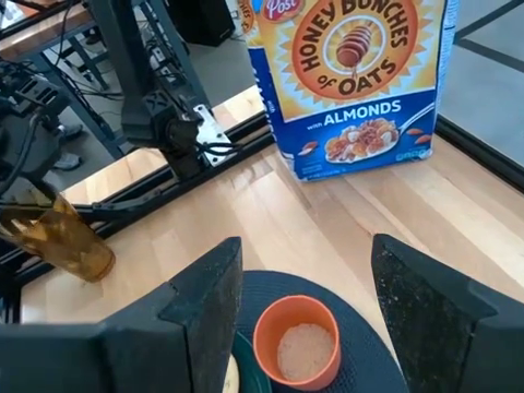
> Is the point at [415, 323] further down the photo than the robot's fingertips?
Yes.
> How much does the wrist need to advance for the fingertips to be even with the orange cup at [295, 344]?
Counting only the direction the gripper points, the orange cup at [295, 344] is ahead of the jaw tips by 219 mm.
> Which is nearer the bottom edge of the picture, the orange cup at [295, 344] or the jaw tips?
The orange cup at [295, 344] is closer to the bottom edge than the jaw tips.
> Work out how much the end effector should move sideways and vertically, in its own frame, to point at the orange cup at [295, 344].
To center the orange cup at [295, 344] on the tool axis, the gripper moves 17 mm right and 243 mm down.
